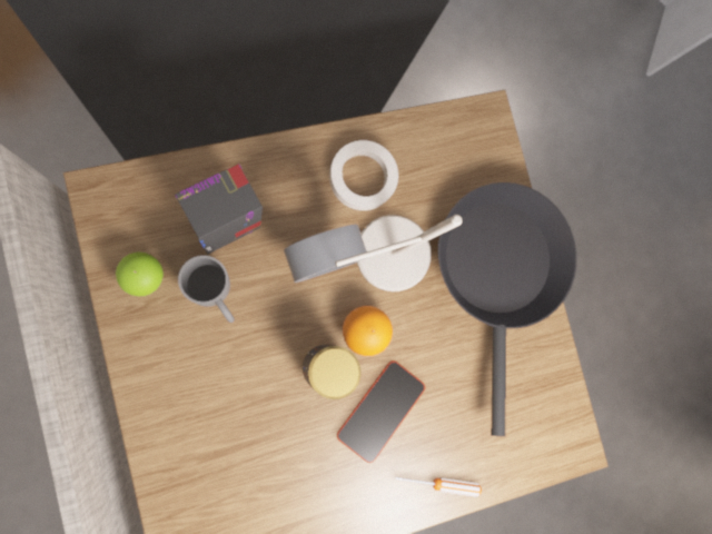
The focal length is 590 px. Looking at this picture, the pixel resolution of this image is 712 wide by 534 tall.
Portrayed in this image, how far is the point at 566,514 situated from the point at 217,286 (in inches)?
60.69

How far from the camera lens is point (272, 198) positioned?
3.109 ft

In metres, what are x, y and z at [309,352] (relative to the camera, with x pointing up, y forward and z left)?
(-0.131, 0.915, 0.071)

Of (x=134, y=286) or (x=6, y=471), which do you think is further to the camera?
(x=6, y=471)

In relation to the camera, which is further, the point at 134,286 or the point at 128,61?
the point at 128,61

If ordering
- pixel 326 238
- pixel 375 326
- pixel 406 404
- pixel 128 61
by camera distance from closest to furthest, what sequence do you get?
pixel 326 238 → pixel 375 326 → pixel 406 404 → pixel 128 61

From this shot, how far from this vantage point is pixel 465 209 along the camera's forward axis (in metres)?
0.988

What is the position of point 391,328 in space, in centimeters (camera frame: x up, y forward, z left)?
(-9.4, 90.2, -5.3)

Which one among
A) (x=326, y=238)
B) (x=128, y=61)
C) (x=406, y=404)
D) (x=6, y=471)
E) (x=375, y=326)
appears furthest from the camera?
(x=6, y=471)

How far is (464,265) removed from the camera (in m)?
0.990

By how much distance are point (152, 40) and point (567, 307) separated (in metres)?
1.515

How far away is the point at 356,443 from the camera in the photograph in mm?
924

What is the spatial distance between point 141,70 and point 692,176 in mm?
1888

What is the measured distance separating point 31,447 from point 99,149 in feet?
2.864

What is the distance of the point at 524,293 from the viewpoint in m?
1.004

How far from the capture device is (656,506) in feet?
6.456

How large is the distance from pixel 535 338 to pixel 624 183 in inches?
51.55

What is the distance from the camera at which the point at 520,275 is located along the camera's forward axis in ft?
3.298

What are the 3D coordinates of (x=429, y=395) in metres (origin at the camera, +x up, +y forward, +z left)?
(-0.208, 0.961, -0.120)

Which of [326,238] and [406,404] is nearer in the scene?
[326,238]

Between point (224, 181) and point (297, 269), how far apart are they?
0.153 meters

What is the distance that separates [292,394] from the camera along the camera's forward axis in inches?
36.29

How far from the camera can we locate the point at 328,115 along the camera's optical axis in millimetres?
1711
